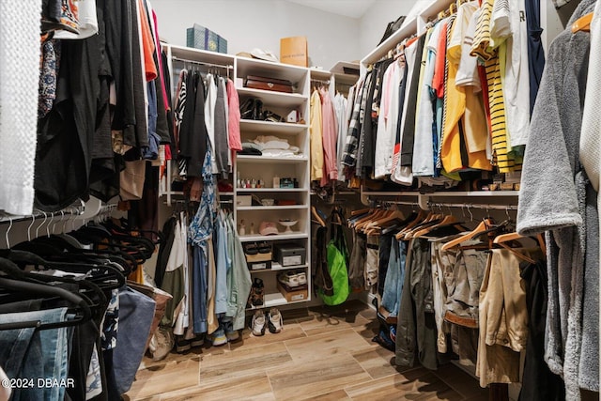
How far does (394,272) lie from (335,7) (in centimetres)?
269

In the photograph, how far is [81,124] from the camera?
2.25 ft

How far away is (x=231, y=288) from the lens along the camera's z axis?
197cm

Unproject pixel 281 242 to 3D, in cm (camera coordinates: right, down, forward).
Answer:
(-18, 40, 246)

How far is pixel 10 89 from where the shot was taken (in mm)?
380

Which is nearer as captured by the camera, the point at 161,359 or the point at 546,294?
the point at 546,294

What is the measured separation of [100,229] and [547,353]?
176 centimetres

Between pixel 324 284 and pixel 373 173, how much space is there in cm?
107

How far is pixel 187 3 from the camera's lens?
2297 millimetres

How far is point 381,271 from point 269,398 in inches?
39.1

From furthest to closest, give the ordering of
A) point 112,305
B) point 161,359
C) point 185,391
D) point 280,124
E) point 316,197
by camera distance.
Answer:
1. point 316,197
2. point 280,124
3. point 161,359
4. point 185,391
5. point 112,305

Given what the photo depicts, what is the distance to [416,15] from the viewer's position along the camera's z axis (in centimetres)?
167

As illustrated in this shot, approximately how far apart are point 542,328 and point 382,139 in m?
1.17

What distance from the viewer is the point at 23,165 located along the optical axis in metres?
0.39

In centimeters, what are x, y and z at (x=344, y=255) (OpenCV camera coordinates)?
(38, 48, 229)

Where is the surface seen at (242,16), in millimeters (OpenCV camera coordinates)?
(-545, -1737, 2471)

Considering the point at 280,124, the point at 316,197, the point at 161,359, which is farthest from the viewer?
the point at 316,197

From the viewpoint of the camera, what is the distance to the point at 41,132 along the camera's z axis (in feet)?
2.22

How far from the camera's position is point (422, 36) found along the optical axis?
57.6 inches

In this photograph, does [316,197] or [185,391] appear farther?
[316,197]

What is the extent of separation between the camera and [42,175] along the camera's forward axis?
0.68 metres

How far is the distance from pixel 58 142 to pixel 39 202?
0.54ft

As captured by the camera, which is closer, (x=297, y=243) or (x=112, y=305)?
(x=112, y=305)
